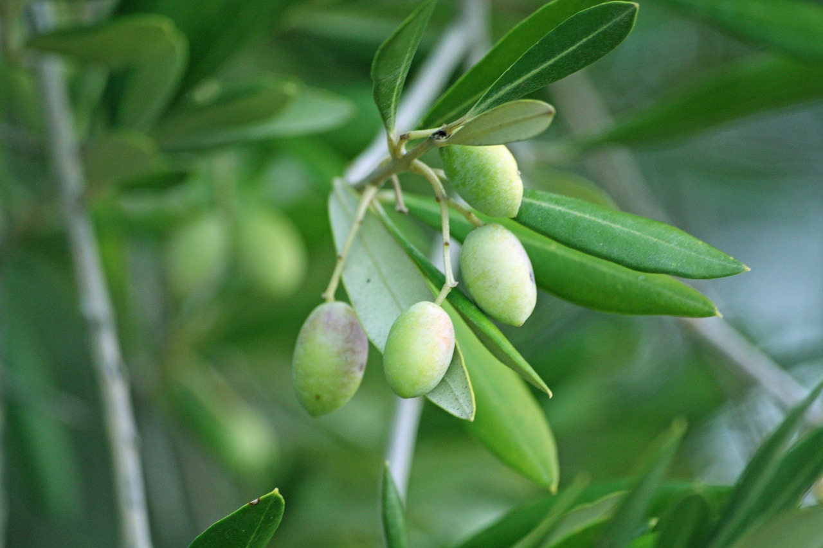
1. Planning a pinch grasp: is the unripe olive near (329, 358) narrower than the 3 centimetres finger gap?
Yes.
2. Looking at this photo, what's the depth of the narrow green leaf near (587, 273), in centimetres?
Approximately 21.5 centimetres.
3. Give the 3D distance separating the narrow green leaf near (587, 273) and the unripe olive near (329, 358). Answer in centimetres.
Approximately 5.1 centimetres.
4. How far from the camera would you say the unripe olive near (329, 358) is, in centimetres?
Approximately 20.9 centimetres.
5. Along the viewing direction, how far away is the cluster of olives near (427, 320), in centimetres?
Approximately 19.1 centimetres.
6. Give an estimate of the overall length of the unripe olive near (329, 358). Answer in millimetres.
Approximately 22 millimetres.
